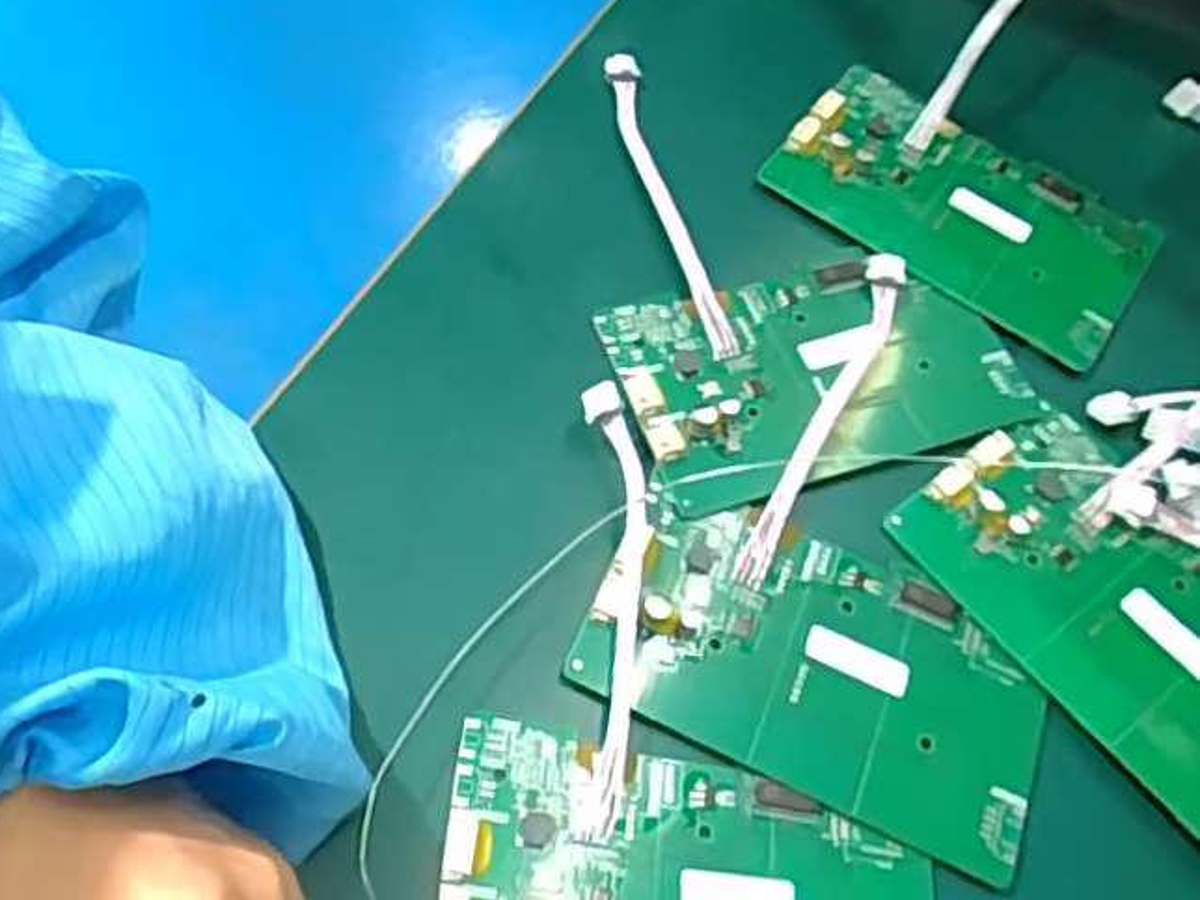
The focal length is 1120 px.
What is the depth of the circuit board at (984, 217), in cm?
41.3
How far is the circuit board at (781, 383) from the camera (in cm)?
37.6
